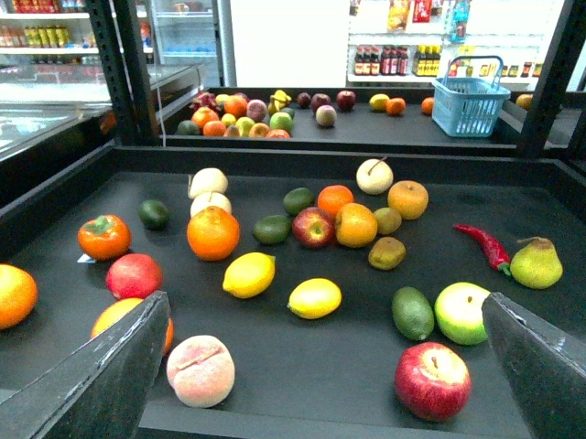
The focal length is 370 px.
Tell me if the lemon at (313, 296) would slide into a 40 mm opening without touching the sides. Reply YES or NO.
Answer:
NO
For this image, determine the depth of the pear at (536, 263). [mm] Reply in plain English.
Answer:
I'd say 633 mm.
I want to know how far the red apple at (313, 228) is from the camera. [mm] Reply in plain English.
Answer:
743 mm, roughly.
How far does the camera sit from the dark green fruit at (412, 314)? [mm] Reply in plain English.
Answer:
Around 558 mm.
